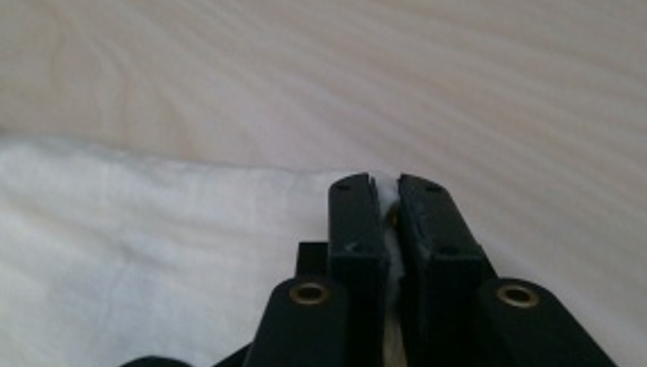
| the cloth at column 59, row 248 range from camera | 5.5in |
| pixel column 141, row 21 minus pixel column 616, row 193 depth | 1.9in |
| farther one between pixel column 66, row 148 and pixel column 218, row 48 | pixel column 218, row 48 |
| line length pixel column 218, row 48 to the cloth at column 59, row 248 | 3.7in |
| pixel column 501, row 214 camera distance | 6.0in |
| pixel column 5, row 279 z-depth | 5.2in |
